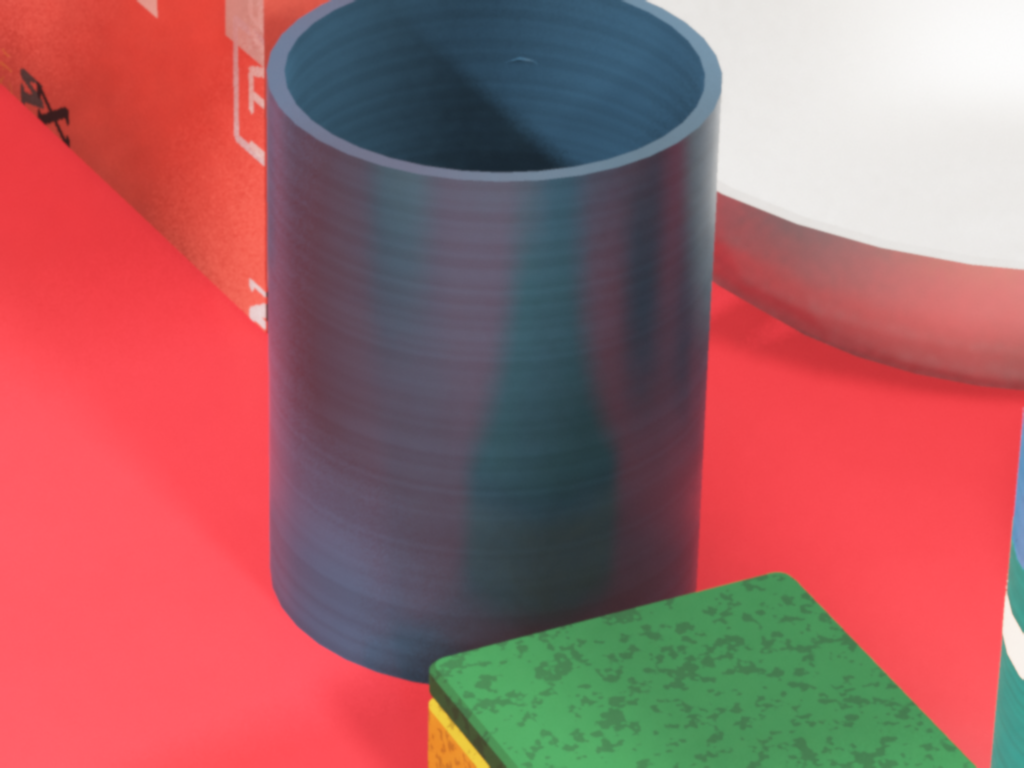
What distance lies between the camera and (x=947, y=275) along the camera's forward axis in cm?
83.7

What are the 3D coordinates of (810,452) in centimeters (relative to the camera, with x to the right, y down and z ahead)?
(5.6, 1.3, 88.0)

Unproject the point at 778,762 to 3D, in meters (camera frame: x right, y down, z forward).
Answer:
(0.042, 0.060, 0.748)

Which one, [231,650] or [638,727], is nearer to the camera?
[638,727]

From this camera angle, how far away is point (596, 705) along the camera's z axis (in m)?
0.76

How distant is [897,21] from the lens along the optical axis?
0.99 meters

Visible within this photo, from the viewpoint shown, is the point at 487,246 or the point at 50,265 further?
the point at 50,265

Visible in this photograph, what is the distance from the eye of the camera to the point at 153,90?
0.93m

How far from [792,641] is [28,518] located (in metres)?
0.16

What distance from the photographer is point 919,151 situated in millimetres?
973

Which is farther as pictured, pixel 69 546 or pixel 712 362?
pixel 712 362

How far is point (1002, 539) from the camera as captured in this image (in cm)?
85.6

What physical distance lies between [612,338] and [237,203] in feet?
0.48

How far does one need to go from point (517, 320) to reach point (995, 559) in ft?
0.40

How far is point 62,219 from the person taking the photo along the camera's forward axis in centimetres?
95.0

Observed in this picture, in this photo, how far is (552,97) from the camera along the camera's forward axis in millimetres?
833

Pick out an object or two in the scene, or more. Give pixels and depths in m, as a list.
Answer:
- mug (485, 318): 0.773 m

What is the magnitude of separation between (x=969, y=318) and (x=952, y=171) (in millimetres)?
129
